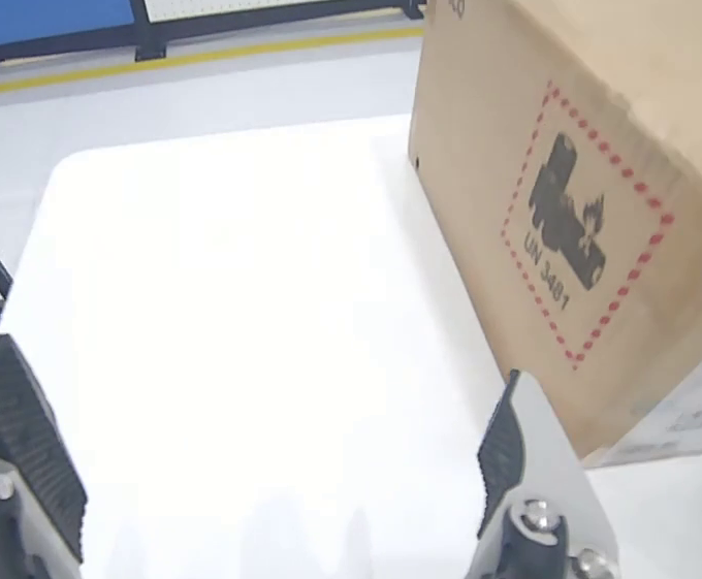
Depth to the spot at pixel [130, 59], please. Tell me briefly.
About 81.9 inches.
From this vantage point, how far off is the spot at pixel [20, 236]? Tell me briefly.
Looks like 51.5 inches.
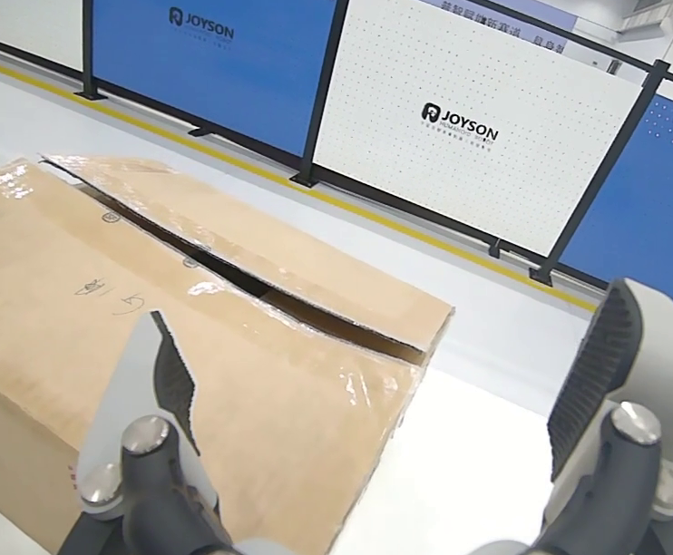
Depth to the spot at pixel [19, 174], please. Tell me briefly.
About 12.6 inches.
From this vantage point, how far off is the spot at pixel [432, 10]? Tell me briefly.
Looks like 77.4 inches.
